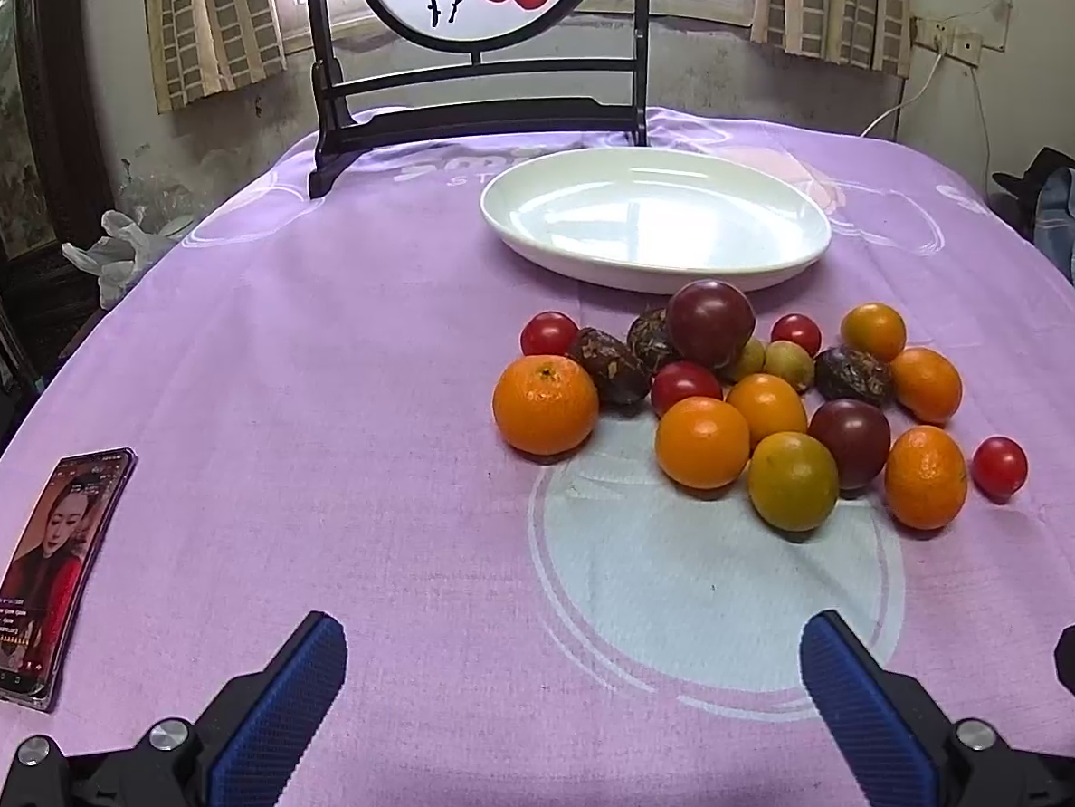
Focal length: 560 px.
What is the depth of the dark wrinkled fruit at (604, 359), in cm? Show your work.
True size ≈ 4.2 cm
Endpoints: (581, 329), (637, 402)
Size in pixels = √((637 − 581)² + (402 − 329)²) = 92 px
Depth = focal length × true size ÷ size in pixels = 560 × 4.2 ÷ 92 = 25.6 cm
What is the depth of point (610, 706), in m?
0.172
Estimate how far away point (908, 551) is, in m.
0.208
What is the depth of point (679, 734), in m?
0.165
